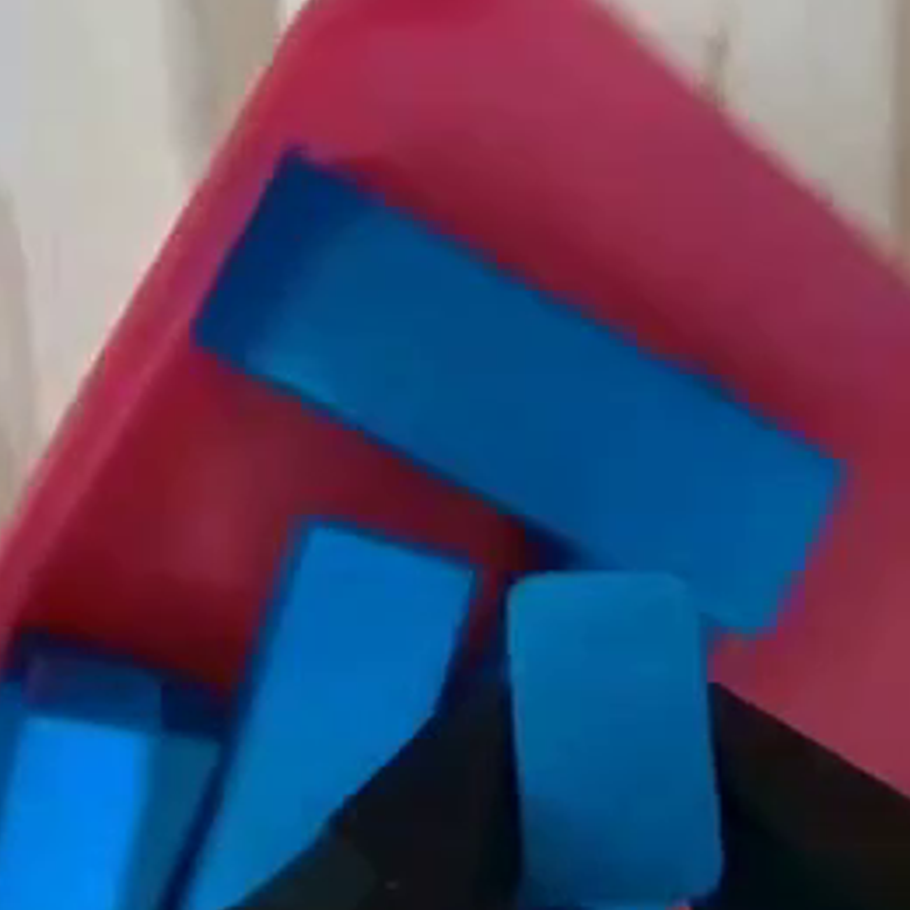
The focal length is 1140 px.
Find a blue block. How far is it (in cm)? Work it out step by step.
Position in the image: (610, 740)
Opposite edges: (601, 574), (624, 906)
Size in pixels = √((624 - 601)² + (906 - 574)²) = 333 px
Physical size ≈ 2.4 cm
Depth = focal length × physical size / size in pixels = 1140 × 2.4 / 333 = 8.2 cm
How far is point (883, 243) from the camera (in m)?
0.201
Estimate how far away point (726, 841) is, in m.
0.081
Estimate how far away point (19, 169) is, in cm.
15.4
